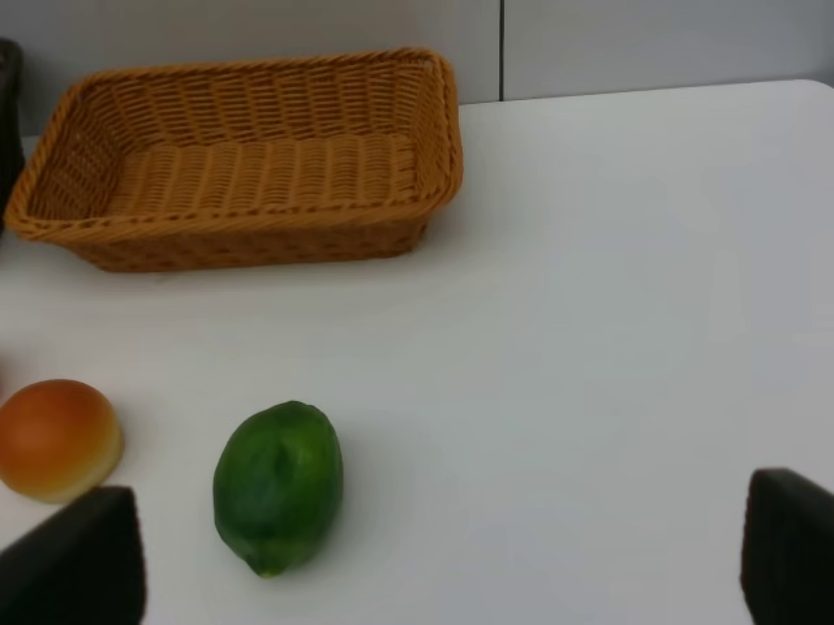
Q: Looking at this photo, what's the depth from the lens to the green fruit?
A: 37.3 cm
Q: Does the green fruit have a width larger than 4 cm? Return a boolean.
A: true
